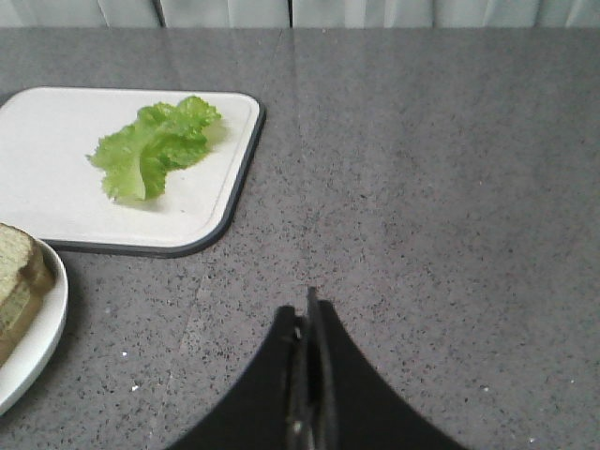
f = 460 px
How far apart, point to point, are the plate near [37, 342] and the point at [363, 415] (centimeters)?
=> 32.0
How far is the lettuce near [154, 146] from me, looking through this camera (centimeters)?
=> 44.8
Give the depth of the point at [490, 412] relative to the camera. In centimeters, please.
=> 27.9
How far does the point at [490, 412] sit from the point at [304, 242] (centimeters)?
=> 17.8
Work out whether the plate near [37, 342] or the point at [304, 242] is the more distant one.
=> point at [304, 242]
